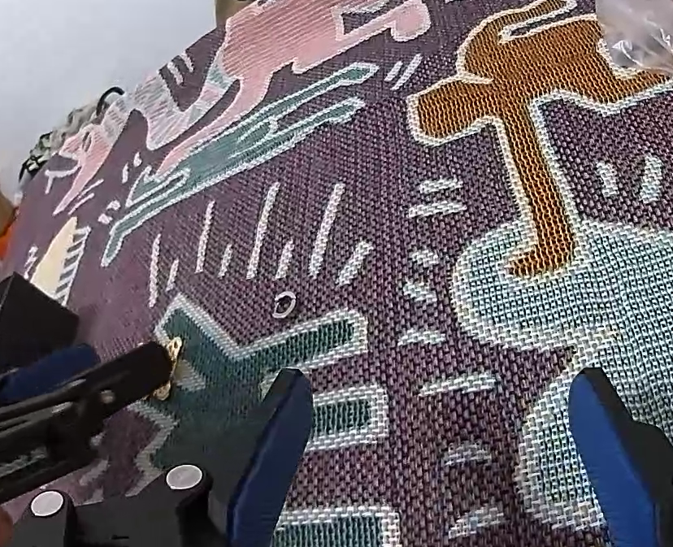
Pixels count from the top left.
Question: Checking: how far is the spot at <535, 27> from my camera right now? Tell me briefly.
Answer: Around 0.238 m.

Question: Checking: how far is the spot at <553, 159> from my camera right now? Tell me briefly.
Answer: Around 0.185 m.

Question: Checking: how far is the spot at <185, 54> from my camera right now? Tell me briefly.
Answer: Around 0.422 m.

